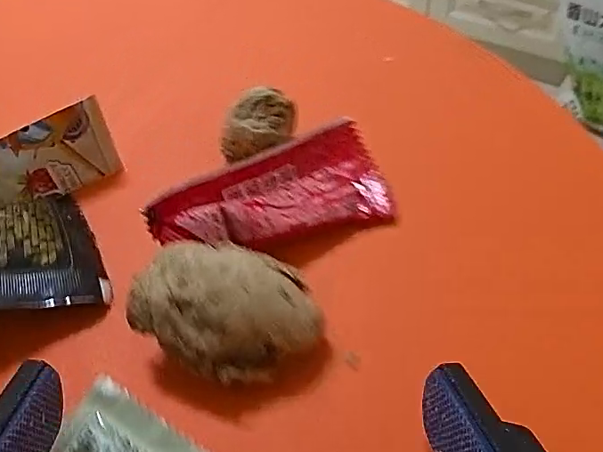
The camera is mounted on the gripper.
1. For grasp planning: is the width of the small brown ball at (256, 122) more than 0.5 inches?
Yes.
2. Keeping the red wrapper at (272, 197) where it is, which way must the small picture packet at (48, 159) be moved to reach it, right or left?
Right.
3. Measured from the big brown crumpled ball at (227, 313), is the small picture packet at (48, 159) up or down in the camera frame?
Up.
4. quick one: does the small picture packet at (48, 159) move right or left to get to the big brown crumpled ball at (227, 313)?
Right.
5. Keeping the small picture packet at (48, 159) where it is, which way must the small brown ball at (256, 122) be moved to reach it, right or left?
Left.
